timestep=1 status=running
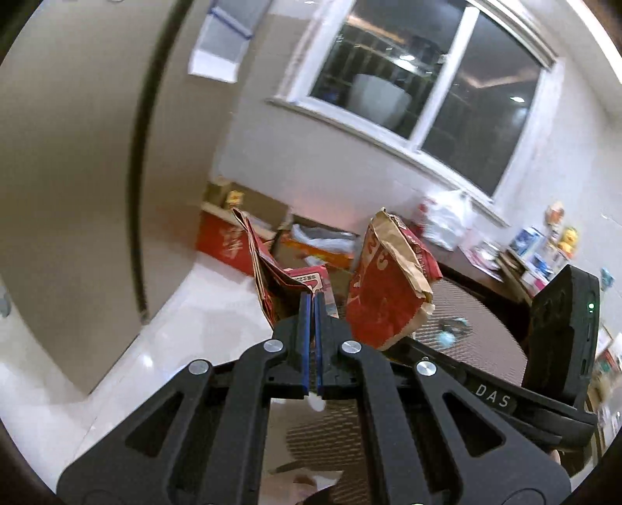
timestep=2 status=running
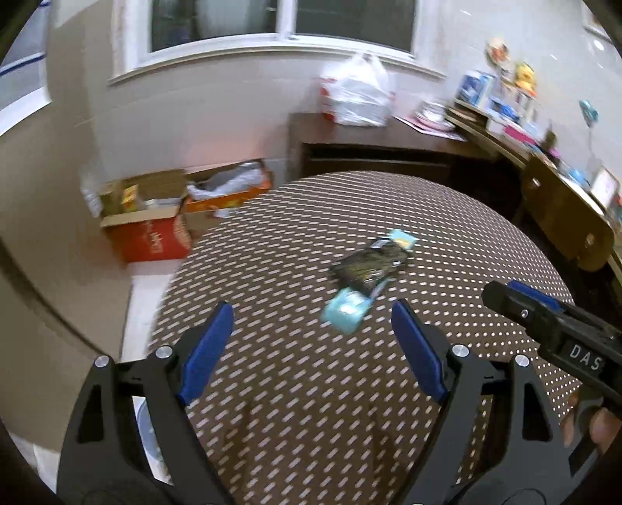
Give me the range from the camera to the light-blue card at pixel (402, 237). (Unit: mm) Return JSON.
{"value_mm": 278}
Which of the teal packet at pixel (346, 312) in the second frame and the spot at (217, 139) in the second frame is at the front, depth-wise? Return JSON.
{"value": "teal packet at pixel (346, 312) in the second frame"}
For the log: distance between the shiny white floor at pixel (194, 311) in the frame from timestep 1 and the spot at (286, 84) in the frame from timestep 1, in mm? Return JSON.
{"value_mm": 1231}
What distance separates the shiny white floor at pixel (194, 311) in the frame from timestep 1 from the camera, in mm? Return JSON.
{"value_mm": 1001}
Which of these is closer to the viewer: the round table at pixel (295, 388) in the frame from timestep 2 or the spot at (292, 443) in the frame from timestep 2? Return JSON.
{"value": "spot at (292, 443) in the frame from timestep 2"}
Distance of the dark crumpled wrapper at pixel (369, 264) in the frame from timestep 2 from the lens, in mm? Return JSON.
{"value_mm": 225}
